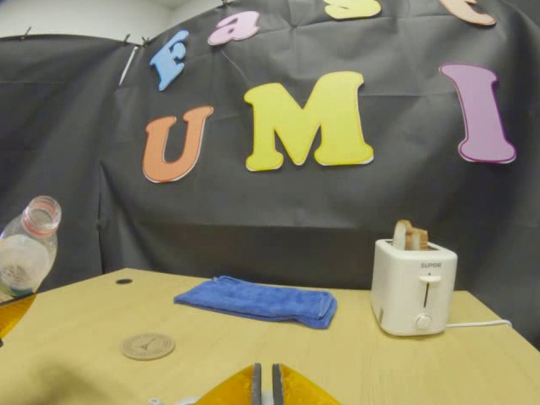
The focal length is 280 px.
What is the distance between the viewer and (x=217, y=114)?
873 mm

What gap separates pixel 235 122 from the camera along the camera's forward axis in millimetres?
829

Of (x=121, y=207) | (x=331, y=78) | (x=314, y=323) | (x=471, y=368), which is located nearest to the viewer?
(x=471, y=368)

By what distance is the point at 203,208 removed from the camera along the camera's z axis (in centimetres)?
82.6

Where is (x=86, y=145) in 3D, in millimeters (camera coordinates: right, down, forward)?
(-876, -359, 1070)

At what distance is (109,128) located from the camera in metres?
1.18

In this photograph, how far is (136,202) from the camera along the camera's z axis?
96.5 centimetres

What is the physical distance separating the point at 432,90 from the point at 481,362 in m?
0.66

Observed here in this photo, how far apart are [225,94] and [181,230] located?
1.807 ft

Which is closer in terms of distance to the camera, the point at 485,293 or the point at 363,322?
the point at 363,322

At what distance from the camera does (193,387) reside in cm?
24.7

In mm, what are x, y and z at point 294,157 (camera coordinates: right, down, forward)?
(65, -138, 719)

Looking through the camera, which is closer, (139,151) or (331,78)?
(331,78)

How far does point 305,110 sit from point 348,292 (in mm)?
563

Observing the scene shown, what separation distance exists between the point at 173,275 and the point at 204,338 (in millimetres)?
490

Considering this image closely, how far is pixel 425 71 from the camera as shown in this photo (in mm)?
549

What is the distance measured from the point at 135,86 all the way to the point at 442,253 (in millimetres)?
1476

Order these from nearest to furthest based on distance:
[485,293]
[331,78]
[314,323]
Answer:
[314,323], [485,293], [331,78]

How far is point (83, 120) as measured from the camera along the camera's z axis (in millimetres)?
1064

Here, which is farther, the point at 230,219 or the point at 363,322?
the point at 230,219

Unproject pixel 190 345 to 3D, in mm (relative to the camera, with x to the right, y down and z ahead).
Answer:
(-131, 253, 364)

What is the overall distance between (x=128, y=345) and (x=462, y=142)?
0.80m

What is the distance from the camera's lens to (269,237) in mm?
719
